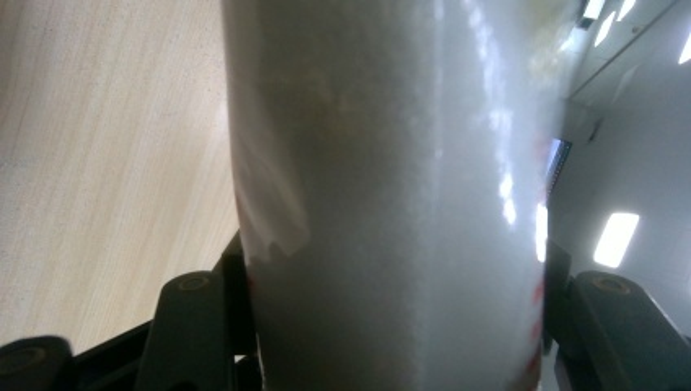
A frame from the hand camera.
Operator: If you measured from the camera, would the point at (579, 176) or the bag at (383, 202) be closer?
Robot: bag at (383, 202)
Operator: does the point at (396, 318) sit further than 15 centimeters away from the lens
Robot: No
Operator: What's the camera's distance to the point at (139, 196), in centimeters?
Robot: 20.6
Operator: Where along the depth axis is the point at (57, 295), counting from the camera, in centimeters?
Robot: 18.2
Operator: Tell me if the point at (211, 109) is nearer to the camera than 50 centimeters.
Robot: Yes
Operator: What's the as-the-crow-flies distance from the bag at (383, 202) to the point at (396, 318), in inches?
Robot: 0.8
